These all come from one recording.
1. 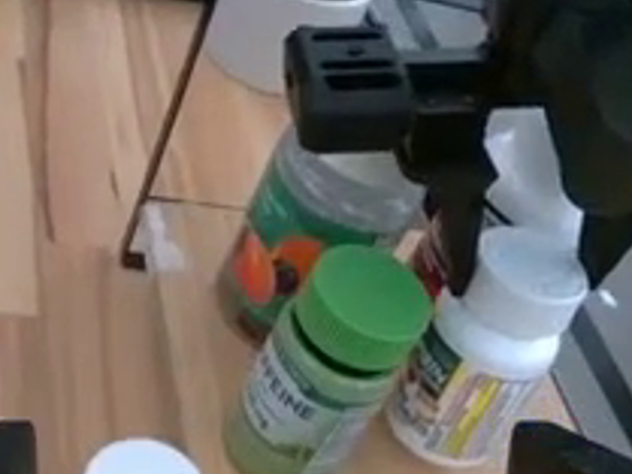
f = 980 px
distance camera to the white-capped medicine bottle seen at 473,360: 37.9 cm.
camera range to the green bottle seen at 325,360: 33.7 cm.
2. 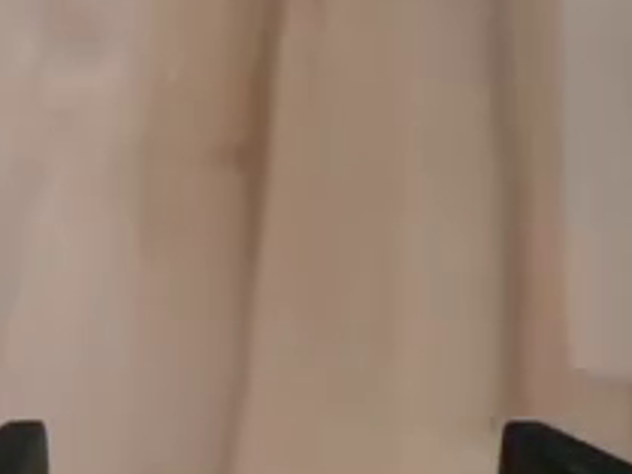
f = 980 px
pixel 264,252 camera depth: 27.5 cm.
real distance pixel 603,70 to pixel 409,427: 13.9 cm.
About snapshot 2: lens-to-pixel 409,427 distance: 26.8 cm.
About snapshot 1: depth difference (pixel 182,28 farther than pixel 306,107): 38.4 cm.
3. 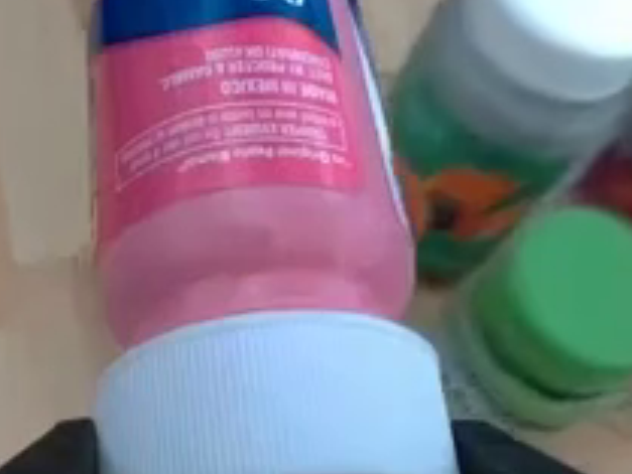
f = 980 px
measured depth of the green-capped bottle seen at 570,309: 24.1 cm.
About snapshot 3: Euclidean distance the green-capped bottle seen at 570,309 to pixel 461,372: 3.7 cm.
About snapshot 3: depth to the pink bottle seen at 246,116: 10.4 cm.
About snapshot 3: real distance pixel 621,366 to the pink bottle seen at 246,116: 16.0 cm.
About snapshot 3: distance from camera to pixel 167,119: 10.5 cm.
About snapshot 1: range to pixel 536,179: 40.8 cm.
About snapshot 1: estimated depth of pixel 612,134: 26.9 cm.
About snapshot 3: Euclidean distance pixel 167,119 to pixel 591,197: 28.5 cm.
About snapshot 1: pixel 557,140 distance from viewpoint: 28.9 cm.
